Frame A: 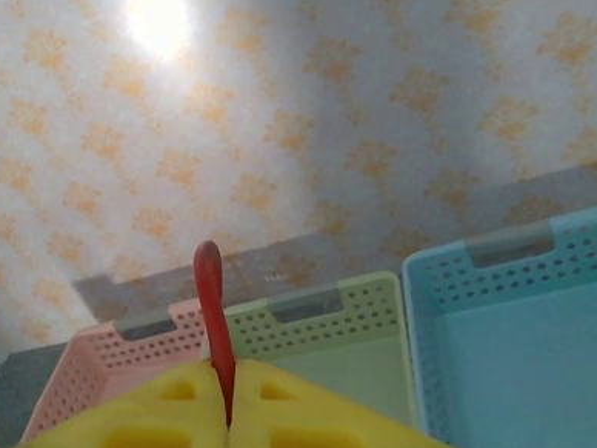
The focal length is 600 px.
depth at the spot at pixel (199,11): 58.2 cm.
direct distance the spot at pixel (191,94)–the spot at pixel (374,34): 20.4 cm.
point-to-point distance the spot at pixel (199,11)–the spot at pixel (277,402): 56.4 cm.
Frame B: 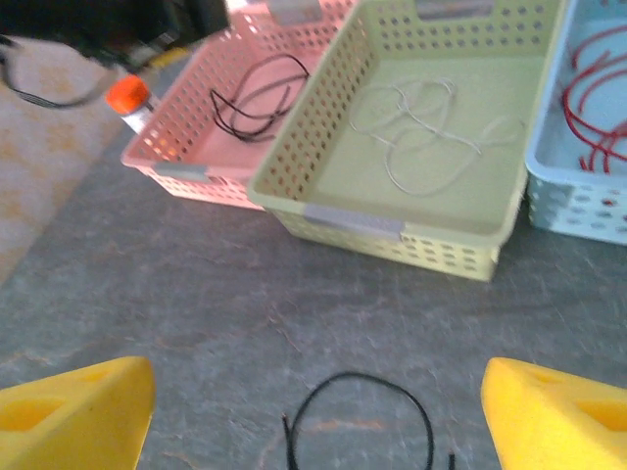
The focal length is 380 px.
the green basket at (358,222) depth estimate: 27.2 cm.
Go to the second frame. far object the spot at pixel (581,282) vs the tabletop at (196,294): The tabletop at (196,294).
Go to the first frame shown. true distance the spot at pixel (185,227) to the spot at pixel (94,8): 28.8 cm.
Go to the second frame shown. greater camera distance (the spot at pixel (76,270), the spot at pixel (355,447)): The spot at pixel (76,270).
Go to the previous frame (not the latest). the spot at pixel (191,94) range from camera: 63.9 cm.
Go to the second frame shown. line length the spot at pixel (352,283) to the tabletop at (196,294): 17.0 cm.
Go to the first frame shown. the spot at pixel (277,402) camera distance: 7.8 cm.
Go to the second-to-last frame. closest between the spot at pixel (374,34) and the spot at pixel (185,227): The spot at pixel (374,34).
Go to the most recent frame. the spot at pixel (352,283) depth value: 34.4 cm.
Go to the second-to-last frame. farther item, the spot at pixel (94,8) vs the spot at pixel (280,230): The spot at pixel (280,230).
